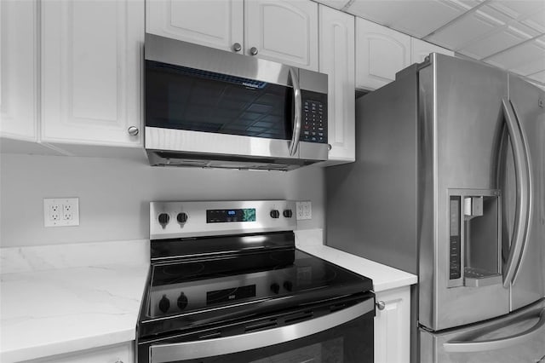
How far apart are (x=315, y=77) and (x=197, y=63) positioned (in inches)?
21.1

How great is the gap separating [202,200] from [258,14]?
0.94 meters

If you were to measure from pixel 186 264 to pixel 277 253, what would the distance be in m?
0.48

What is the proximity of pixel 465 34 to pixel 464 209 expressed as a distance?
1.32m

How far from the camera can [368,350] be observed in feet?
3.36

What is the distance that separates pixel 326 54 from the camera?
137 centimetres

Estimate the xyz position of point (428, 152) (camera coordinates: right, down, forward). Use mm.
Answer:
(618, -113, 1064)

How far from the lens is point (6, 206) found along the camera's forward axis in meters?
1.12

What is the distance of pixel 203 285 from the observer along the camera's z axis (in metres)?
1.03

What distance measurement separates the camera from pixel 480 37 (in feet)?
5.83

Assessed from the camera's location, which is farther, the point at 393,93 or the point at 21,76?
the point at 393,93

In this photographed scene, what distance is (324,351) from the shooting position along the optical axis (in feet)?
3.05

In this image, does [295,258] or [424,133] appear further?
[295,258]

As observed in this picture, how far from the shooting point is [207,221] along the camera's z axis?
1.39 m

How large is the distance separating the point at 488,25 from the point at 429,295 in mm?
1693

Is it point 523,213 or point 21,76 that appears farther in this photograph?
point 523,213

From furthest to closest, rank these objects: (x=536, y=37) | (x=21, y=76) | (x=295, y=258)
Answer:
(x=536, y=37) > (x=295, y=258) > (x=21, y=76)

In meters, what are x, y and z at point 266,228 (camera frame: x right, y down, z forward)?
(-0.04, 0.26, 1.50)

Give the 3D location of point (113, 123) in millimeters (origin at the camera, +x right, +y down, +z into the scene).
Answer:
(-583, -214, 988)

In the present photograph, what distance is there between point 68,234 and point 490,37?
8.95 ft

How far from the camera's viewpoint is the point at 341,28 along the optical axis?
4.65ft

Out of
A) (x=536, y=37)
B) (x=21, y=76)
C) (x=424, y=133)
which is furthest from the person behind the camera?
(x=536, y=37)

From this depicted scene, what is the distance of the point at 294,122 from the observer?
1.16m
